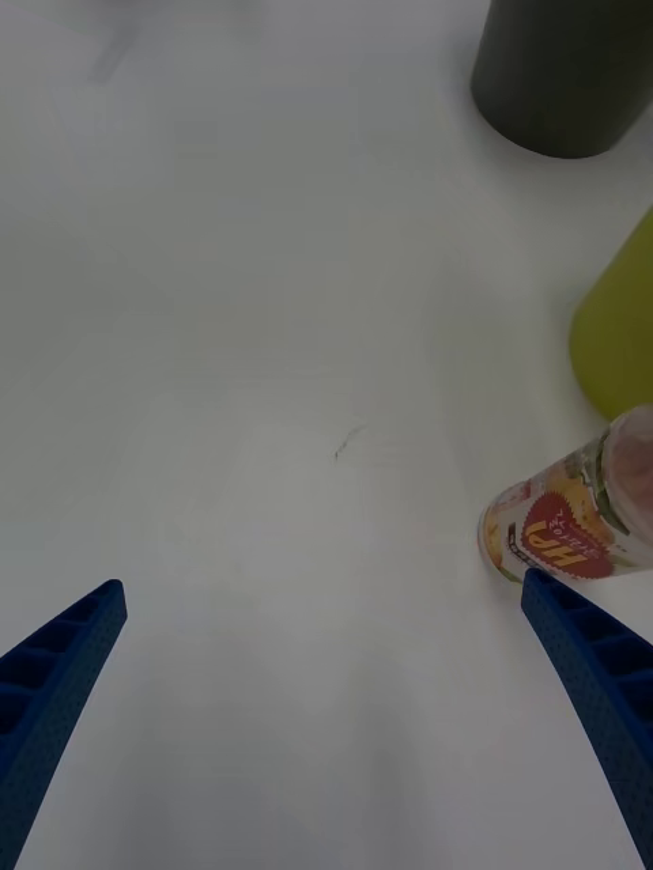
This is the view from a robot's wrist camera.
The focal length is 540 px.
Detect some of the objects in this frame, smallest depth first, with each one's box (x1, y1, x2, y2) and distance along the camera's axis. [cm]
small printed can: [479, 405, 653, 583], 22.8 cm
yellow-green cup: [570, 208, 653, 420], 35.3 cm
dark gray cup: [472, 0, 653, 158], 41.2 cm

